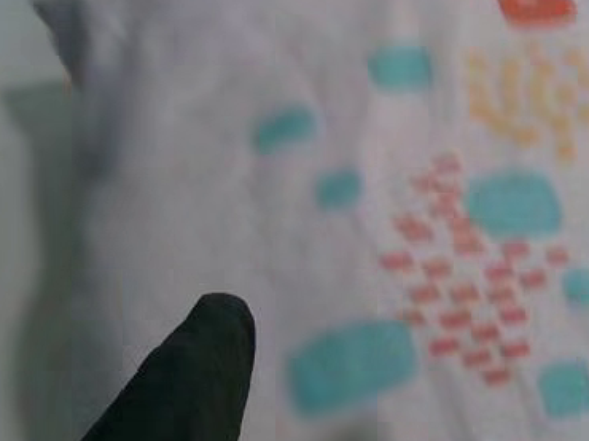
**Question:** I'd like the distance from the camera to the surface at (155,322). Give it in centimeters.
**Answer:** 21.4 cm

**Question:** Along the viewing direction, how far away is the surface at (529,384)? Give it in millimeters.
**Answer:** 181 mm

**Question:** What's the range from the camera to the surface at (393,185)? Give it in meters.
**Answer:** 0.213 m

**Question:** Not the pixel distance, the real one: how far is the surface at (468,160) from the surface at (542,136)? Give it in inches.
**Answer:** 1.1 in

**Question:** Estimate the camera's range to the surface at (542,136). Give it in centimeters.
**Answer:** 21.8 cm

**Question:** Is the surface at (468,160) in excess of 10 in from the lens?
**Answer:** No

